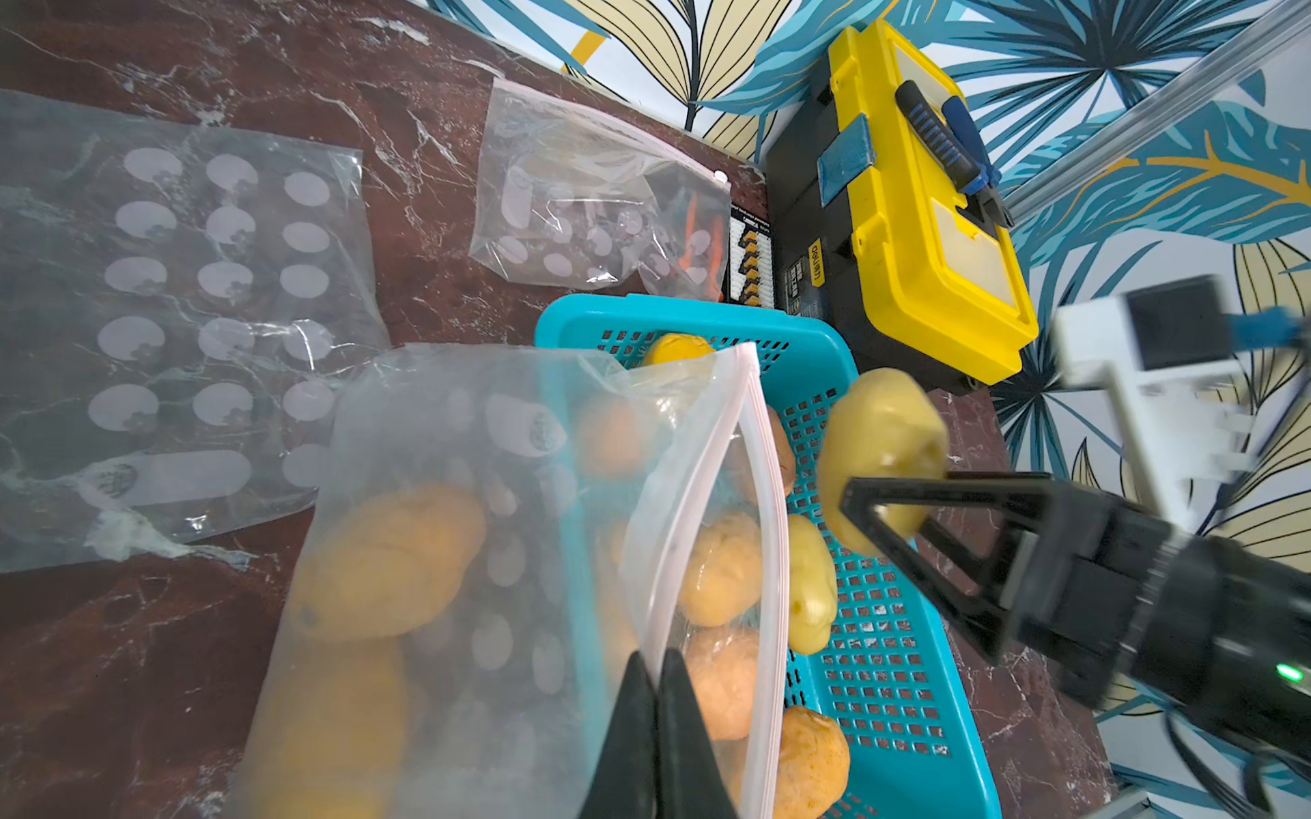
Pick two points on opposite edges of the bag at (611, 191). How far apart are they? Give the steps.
Actual size ≈ 25.6 cm
Opposite edges: (478, 177), (729, 204)
Size in the image = √((729 − 478)² + (204 − 177)²) = 252 px
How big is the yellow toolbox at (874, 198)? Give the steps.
Actual size ≈ 36.5 cm
Opposite edges: (830, 47), (930, 387)
Size in the image = √((930 − 830)² + (387 − 47)²) = 354 px
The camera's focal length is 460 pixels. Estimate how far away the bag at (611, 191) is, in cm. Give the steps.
Distance from the camera = focal length × actual size / size in the image = 460 × 25.6 / 252 = 46.7 cm
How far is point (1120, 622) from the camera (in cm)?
15.5
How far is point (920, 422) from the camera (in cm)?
23.7
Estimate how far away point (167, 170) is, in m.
0.288
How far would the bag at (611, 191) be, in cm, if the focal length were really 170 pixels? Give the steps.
Distance from the camera = focal length × actual size / size in the image = 170 × 25.6 / 252 = 17.3 cm
